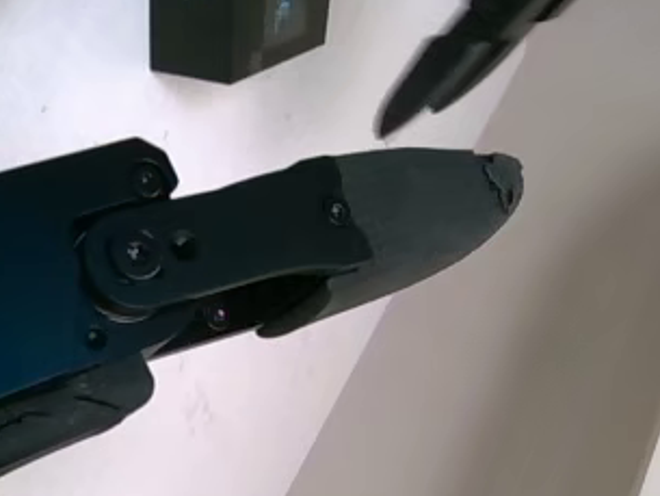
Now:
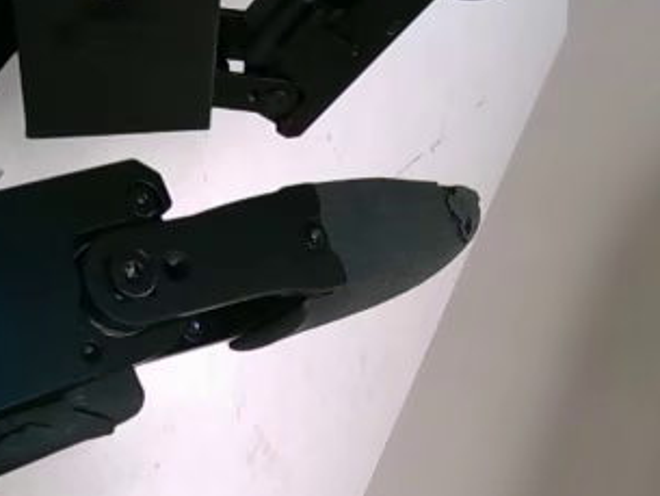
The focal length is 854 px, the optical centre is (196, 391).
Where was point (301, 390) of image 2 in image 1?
[246, 360]
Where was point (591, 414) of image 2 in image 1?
[520, 417]
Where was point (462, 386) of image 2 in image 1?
[403, 380]
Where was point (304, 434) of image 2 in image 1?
[245, 403]
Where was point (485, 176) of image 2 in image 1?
hidden
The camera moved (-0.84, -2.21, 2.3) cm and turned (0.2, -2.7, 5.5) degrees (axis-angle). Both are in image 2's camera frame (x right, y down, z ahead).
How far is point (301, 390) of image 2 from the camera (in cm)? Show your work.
In image 1: (246, 360)
Lens distortion: small
Without the rotation = (246, 360) rotated by (-0.2, 2.7, -5.5) degrees = (283, 356)
Disparity in y = 356 - 390 = -34 px
Pixels from centre = 356 - 391 = -35 px
Depth = (focal length * move down - pixels from centre * move ahead) / disparity = (854 * (-2.21) - (-35) * 2.3) / (-34) = (-1887.34 - (-80.5)) / (-34) = -1806.84 / (-34) = 53.1 cm
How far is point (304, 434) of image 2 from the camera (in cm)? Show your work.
In image 1: (245, 403)
Lens distortion: small
Without the rotation = (245, 403) rotated by (-0.2, 2.7, -5.5) degrees = (287, 399)
Disparity in y = 399 - 434 = -35 px
Pixels from centre = 399 - 391 = 8 px
Depth = (focal length * move down - pixels from centre * move ahead) / disparity = (854 * (-2.21) - 8 * 2.3) / (-35) = (-1887.34 - 18.4) / (-35) = -1905.74 / (-35) = 54.4 cm
